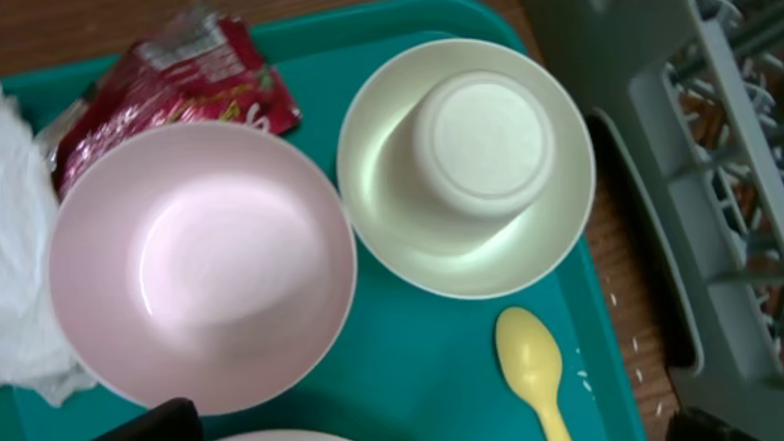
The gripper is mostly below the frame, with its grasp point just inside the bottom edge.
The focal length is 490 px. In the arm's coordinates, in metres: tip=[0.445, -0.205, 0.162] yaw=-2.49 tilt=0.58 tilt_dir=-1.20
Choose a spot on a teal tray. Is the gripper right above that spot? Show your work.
Teal tray: at (406, 392)
Where the gripper would land: (378, 347)
Error right in the picture: about 0.016 m
Error up in the picture: about -0.024 m
Picture right, in the arm's axes = (cos(yaw), sin(yaw)) = (cos(-2.49), sin(-2.49)) = (-0.795, -0.606)
Picture up, in the arm's axes = (-sin(yaw), cos(yaw)) = (0.606, -0.795)
Move = error right * picture right + error up * picture up = 0.016 * (-0.795, -0.606) + (-0.024) * (0.606, -0.795) = (-0.027, 0.009) m
Target = tip + move = (0.445, -0.205) + (-0.027, 0.009) = (0.418, -0.196) m
Distance to move = sqrt((-0.027)^2 + 0.009^2) = 0.028 m
Lined up (within 0.02 m)? 0.028 >= 0.02, so no
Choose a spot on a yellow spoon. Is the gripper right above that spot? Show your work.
Yellow spoon: at (529, 356)
Where the gripper would land: (378, 347)
Error right in the picture: about 0.080 m
Error up in the picture: about -0.004 m
Picture right, in the arm's axes = (cos(yaw), sin(yaw)) = (cos(-2.49), sin(-2.49)) = (-0.795, -0.606)
Picture up, in the arm's axes = (-sin(yaw), cos(yaw)) = (0.606, -0.795)
Move = error right * picture right + error up * picture up = 0.080 * (-0.795, -0.606) + (-0.004) * (0.606, -0.795) = (-0.066, -0.045) m
Target = tip + move = (0.445, -0.205) + (-0.066, -0.045) = (0.379, -0.250) m
Distance to move = sqrt((-0.066)^2 + (-0.045)^2) = 0.080 m
Lined up (within 0.02 m)? 0.080 >= 0.02, so no
